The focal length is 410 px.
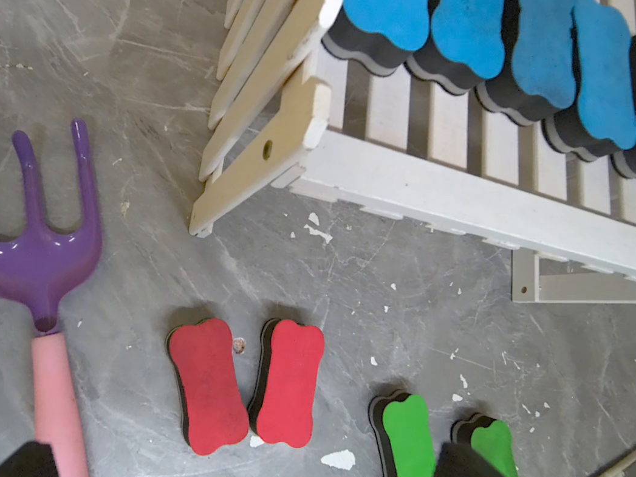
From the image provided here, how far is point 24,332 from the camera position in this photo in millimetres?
206

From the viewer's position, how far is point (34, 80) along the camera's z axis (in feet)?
0.740

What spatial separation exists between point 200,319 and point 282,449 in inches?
3.89

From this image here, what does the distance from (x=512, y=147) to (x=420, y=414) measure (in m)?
0.183

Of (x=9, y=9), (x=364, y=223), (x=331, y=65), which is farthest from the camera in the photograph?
(x=364, y=223)

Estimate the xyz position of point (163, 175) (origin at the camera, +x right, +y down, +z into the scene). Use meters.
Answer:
(-0.104, -0.040, 0.258)

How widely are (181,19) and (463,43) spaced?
0.199m

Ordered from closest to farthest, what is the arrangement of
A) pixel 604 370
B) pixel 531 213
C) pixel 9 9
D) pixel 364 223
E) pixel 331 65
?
pixel 331 65, pixel 531 213, pixel 9 9, pixel 364 223, pixel 604 370

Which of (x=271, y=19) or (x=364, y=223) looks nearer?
(x=271, y=19)

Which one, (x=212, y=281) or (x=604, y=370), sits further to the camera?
(x=604, y=370)

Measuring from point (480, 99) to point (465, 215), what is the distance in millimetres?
60

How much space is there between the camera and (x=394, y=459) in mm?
292

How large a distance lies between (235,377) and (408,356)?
0.479 ft

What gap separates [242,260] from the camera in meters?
0.277

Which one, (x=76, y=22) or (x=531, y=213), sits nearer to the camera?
(x=531, y=213)

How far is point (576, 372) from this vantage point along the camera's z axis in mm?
417

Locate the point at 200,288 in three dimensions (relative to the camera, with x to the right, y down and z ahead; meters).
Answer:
(-0.079, 0.031, 0.260)

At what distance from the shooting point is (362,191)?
155 millimetres

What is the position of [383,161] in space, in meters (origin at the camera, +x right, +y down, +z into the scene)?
(0.023, -0.027, 0.161)

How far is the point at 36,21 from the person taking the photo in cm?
23.1

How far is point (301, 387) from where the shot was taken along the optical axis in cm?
26.3

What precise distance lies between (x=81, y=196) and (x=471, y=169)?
215mm

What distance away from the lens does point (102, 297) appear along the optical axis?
22.9cm
